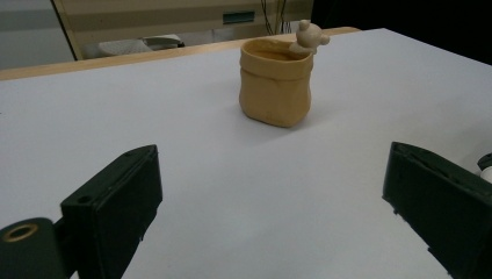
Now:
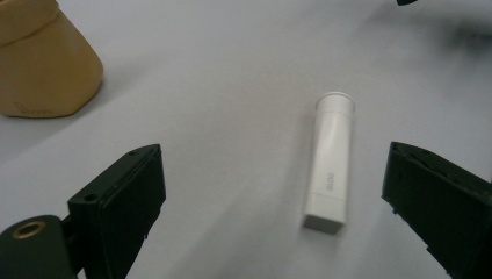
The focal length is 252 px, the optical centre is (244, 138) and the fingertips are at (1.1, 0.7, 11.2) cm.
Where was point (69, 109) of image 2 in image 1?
[291, 124]
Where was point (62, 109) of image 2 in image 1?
[288, 123]
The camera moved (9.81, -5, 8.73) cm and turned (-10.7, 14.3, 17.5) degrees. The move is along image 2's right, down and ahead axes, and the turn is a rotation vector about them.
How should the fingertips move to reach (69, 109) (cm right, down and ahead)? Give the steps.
In image 1: (291, 124)
Lens distortion: small
Corrected for the turn = (291, 124) rotated by (10.7, -14.3, -17.5) degrees = (215, 72)
Parallax in x = 215 − 69 = 146 px
Pixels from centre = 215 − 244 = -29 px
Depth = (focal length × move right − pixels from centre × move ahead) ÷ parallax = (252 × 9.81 − (-29) × 8.73) ÷ 146 = (2472.12 − (-253.17)) ÷ 146 = 2725.29 ÷ 146 = 18.7 cm
Right of the camera ≈ -13.2 cm
Down from the camera ≈ -2.2 cm
From the fingertips = (right, down, depth) − fingertips = (-13.2, -2.2, 18.7) − (1.1, 0.7, 11.2) = (-14.3, -2.9, 7.5) cm
Between the fingers? no
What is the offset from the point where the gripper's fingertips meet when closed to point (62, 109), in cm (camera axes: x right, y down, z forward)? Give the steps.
In image 1: (288, 123)
Lens distortion: small
Corrected for the turn = (288, 123) rotated by (10.7, -14.3, -17.5) degrees = (212, 72)
Parallax in x = 212 − 62 = 150 px
Pixels from centre = 212 − 244 = -32 px
Depth = (focal length × move right − pixels from centre × move ahead) ÷ parallax = (252 × 9.81 − (-32) × 8.73) ÷ 150 = (2472.12 − (-279.36)) ÷ 150 = 2751.48 ÷ 150 = 18.3 cm
Right of the camera ≈ -13.4 cm
Down from the camera ≈ -2.1 cm
From the fingertips = (right, down, depth) − fingertips = (-13.4, -2.1, 18.3) − (1.1, 0.7, 11.2) = (-14.5, -2.8, 7.1) cm
Between the fingers? no
